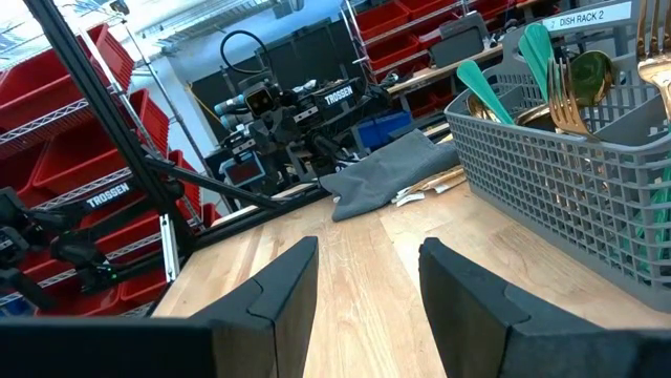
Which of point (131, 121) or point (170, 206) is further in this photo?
point (131, 121)

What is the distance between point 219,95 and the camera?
3590 mm

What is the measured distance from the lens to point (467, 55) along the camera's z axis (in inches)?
120.03

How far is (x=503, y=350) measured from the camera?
2.42 inches

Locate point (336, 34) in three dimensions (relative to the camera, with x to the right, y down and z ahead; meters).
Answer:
(-0.014, -1.620, 3.490)

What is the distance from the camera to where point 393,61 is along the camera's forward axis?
3.418 metres

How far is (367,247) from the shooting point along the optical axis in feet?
1.625

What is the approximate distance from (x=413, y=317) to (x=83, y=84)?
740 millimetres

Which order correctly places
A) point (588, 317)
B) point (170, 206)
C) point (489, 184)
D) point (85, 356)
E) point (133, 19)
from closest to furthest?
point (85, 356)
point (588, 317)
point (489, 184)
point (170, 206)
point (133, 19)

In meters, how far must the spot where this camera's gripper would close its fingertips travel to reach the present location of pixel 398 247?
0.365

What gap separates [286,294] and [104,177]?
5.694 ft

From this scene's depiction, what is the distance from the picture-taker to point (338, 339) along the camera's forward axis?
351mm

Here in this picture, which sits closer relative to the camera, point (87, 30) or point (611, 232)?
point (611, 232)

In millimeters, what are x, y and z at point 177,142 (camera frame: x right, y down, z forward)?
(-959, -290, 2020)

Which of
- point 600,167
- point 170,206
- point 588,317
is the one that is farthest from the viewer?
point 170,206

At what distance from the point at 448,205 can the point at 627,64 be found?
10.86 inches

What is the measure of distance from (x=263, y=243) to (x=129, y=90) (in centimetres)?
136.6

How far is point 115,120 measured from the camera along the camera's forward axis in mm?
689

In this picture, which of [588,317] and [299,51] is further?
[299,51]

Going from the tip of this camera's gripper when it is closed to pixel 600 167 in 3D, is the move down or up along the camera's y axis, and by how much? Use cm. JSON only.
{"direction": "up", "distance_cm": 3.5}

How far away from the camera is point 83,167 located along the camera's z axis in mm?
1460

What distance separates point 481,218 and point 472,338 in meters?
0.406

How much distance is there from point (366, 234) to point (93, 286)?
702 mm

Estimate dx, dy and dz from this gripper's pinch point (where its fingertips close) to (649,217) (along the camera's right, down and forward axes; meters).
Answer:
(0.187, -0.001, 0.102)

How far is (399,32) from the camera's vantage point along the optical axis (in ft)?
10.933

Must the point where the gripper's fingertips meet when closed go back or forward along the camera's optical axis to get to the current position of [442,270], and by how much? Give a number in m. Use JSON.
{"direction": "back", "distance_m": 0.024}

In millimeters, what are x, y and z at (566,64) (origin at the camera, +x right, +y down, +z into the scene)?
(168, -92, 245)
